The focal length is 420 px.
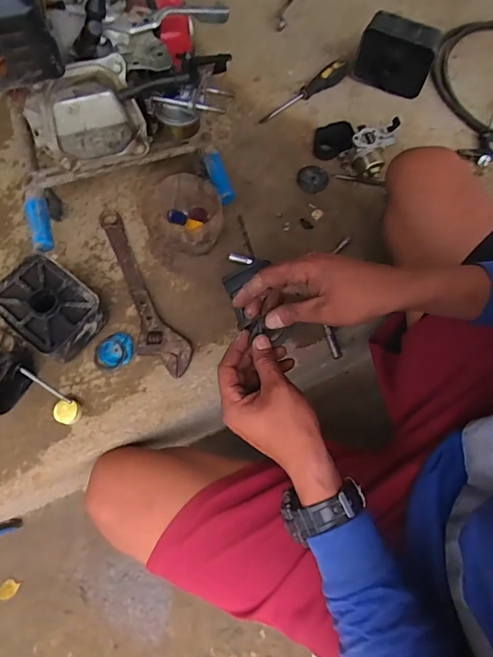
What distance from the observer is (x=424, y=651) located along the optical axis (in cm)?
34.1

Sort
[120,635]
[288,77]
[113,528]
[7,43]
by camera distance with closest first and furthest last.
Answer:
[7,43] → [113,528] → [120,635] → [288,77]

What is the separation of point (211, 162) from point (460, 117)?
535 millimetres

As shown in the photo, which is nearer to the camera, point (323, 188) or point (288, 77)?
point (323, 188)

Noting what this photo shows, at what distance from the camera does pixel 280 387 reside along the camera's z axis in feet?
1.318

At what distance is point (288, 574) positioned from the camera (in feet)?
1.492

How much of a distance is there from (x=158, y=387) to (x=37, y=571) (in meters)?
0.406

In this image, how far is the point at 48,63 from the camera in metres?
0.337

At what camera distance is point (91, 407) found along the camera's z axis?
1.919 feet

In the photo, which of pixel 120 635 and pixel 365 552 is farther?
pixel 120 635

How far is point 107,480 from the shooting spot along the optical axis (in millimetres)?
535

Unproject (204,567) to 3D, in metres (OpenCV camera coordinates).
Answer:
(-0.045, 0.259, 0.474)

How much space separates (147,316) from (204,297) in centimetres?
9.0

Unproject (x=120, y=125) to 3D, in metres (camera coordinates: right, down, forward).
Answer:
(-0.126, -0.203, 0.414)

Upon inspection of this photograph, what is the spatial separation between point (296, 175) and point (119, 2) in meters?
0.394

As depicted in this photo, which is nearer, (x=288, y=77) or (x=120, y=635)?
(x=120, y=635)

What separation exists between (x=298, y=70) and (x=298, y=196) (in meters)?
0.310

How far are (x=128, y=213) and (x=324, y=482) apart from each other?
521mm

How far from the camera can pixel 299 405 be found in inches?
15.52

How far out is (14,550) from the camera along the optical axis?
2.391 ft

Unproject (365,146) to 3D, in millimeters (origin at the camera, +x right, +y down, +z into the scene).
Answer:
(202, -310, 708)

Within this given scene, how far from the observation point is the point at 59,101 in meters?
0.389

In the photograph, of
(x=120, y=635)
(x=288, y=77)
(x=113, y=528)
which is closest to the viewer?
(x=113, y=528)
